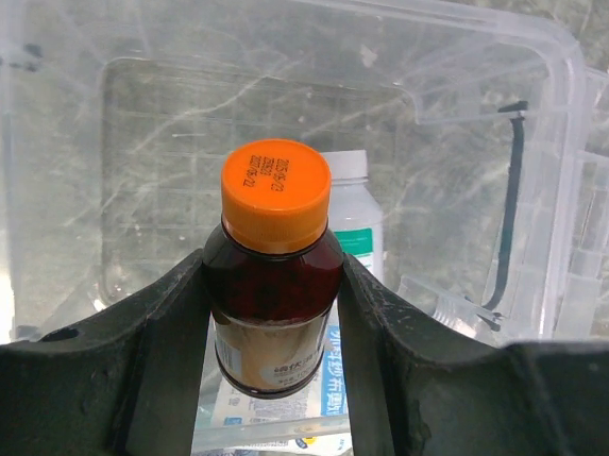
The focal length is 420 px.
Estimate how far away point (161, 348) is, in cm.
8.6
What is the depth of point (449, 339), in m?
0.076
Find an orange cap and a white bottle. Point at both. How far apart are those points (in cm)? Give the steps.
Orange cap: pixel (275, 179), depth ~ 10.6 cm
White bottle: pixel (355, 215), depth ~ 23.3 cm
Gap across the image ~ 4.0 cm
Depth gap = 23.3 - 10.6 = 12.7 cm
Total distance = sqrt(gap across the image**2 + depth gap**2) = sqrt(4.0**2 + 12.7**2) = 13.3 cm
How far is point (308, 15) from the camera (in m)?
0.257
